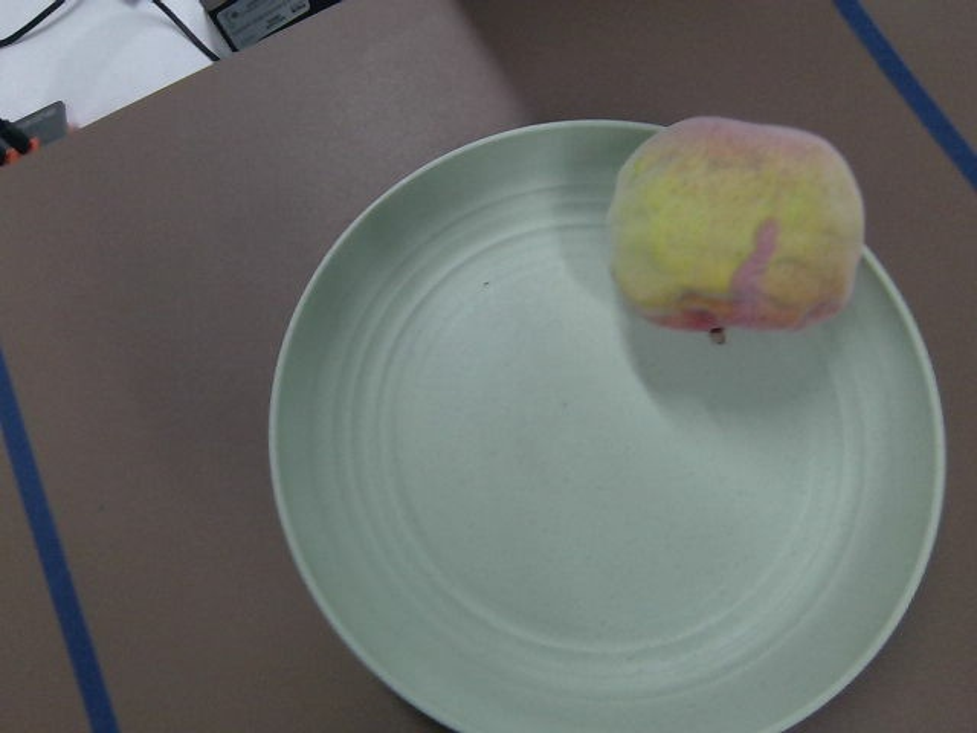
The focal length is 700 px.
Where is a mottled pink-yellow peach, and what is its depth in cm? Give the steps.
Location: (735, 225)
Opposite edges: (611, 228), (863, 228)
Apparent size = 863 - 611 = 252 px
True size ≈ 7.5 cm
Depth = focal length * true size / apparent size = 700 * 7.5 / 252 = 20.8 cm
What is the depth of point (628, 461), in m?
0.26
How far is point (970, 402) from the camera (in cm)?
26.1
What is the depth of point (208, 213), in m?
0.31
